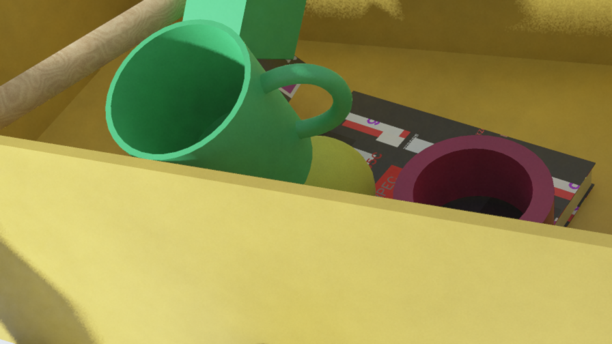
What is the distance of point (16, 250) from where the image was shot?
1.650ft

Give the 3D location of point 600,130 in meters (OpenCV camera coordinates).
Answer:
(0.233, -0.033, 0.653)

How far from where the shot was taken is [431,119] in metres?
0.669

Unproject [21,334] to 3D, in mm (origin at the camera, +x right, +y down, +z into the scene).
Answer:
(-206, 118, 599)

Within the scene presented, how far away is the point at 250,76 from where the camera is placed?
38.9 cm

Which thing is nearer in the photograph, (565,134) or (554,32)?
(565,134)

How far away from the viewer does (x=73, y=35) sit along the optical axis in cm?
82.3

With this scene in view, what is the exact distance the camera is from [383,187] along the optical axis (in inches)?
24.52

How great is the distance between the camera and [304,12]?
80.5 cm

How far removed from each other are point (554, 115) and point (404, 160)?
13.8cm

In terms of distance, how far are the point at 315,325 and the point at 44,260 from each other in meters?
0.180

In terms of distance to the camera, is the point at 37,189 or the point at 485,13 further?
the point at 485,13

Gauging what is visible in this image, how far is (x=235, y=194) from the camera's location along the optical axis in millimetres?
370

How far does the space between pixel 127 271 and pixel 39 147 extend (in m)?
0.090

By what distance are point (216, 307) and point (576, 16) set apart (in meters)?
0.416

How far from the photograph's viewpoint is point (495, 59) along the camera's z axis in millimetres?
747
